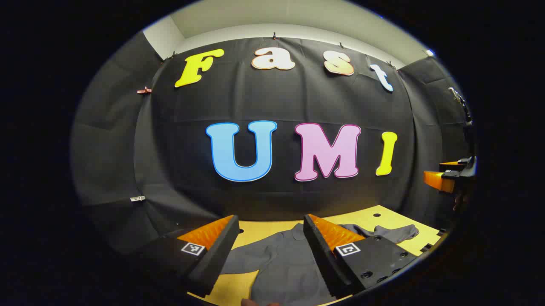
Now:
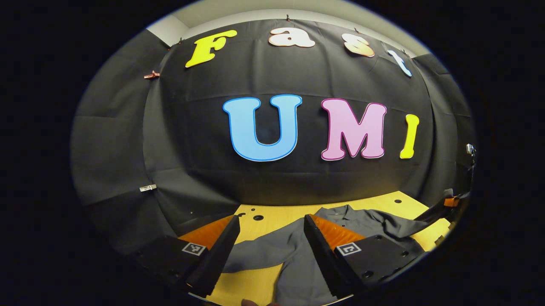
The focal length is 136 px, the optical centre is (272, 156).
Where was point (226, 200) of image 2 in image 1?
[209, 214]
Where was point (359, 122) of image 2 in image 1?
[332, 145]
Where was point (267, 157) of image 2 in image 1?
[245, 178]
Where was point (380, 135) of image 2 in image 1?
[354, 155]
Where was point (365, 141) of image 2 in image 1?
[338, 162]
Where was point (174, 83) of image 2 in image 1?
[164, 101]
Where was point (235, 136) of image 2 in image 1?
[216, 158]
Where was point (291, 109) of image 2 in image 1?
[267, 134]
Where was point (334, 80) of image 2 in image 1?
[309, 104]
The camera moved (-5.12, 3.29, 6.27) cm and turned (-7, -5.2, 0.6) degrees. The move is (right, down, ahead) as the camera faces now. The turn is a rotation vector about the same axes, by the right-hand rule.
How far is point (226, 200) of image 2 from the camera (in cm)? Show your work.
In image 1: (209, 214)
Lens distortion: too large to triangulate
Depth by eye: about 71.8 cm
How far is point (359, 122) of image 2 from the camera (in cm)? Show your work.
In image 1: (332, 145)
Lens distortion: too large to triangulate
Depth by eye: about 50.8 cm
